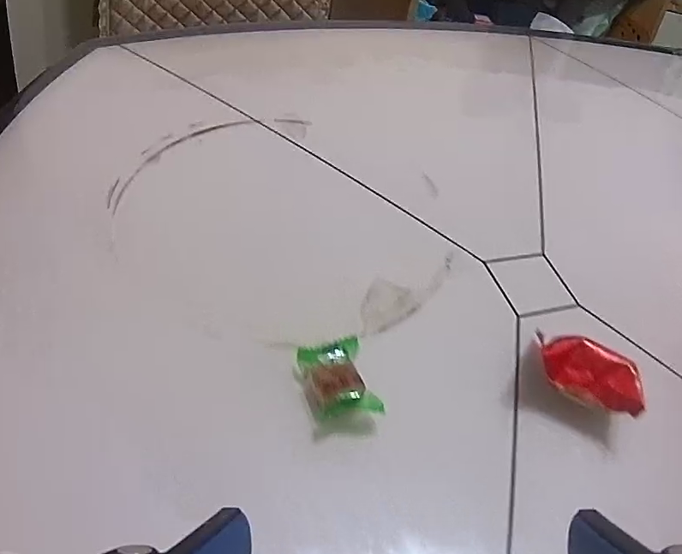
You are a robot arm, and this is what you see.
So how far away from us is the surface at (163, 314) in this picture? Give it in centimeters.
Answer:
33 centimetres.
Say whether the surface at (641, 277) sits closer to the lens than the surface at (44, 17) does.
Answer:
Yes.
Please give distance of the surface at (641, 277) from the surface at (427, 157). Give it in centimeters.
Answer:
17 centimetres.
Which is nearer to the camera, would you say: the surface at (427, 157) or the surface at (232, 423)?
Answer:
The surface at (232, 423).
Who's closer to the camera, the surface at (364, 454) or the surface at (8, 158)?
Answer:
The surface at (364, 454).
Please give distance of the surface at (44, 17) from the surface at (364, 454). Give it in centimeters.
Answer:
134 centimetres.
